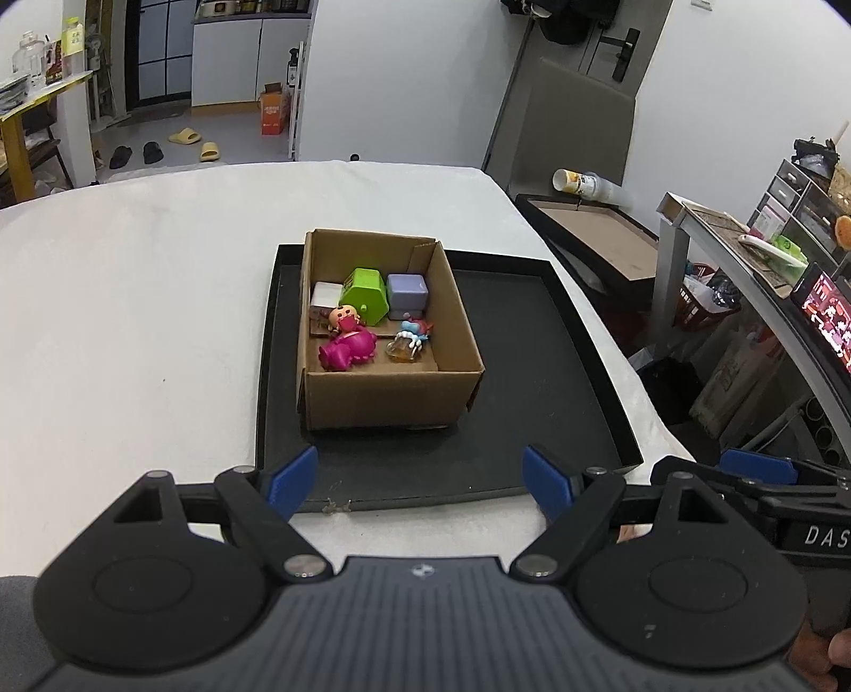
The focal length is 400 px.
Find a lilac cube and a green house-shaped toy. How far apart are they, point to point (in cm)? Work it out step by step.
Lilac cube: at (407, 291), depth ~ 45.2 cm
Green house-shaped toy: at (365, 293), depth ~ 43.2 cm
Difference across the image ~ 4.6 cm
Depth difference = 45.2 - 43.2 = 2.0 cm
Distance = sqrt(difference across the image**2 + depth difference**2) = sqrt(4.6**2 + 2.0**2) = 5.0 cm
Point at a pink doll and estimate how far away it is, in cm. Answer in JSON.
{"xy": [349, 341], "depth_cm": 40.5}
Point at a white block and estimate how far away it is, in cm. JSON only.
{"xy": [326, 294], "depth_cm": 45.0}
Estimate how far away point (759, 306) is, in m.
0.37
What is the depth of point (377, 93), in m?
1.43
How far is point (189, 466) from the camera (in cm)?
32.0
